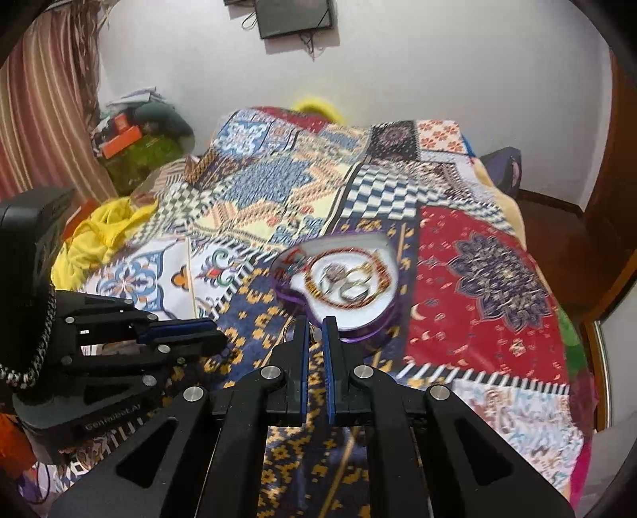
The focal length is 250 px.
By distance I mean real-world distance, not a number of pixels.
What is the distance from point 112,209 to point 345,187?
2.204ft

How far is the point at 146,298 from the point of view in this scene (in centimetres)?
19.1

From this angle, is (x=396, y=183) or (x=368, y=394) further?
(x=396, y=183)

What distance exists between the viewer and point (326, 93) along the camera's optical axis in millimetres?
1129

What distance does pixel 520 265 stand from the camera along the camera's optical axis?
181 mm

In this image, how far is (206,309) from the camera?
0.664 ft

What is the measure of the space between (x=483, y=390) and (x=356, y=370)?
0.10 meters

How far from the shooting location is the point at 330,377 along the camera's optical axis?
0.08 meters

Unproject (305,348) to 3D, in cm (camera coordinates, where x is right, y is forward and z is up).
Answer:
(-0.2, 9.6, -3.5)

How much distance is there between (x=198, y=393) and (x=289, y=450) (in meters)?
0.09

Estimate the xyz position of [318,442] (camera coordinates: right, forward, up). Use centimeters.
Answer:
(0.5, 11.3, -10.2)

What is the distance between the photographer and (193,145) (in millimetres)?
1537

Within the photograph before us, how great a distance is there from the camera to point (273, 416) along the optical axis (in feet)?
0.21

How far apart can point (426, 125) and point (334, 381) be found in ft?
2.36

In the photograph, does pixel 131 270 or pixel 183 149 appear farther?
pixel 183 149

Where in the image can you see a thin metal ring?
(315,334)

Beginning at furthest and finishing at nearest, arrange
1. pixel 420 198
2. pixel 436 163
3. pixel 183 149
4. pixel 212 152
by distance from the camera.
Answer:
pixel 183 149 > pixel 212 152 > pixel 436 163 > pixel 420 198

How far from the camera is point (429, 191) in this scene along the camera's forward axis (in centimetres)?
29.8
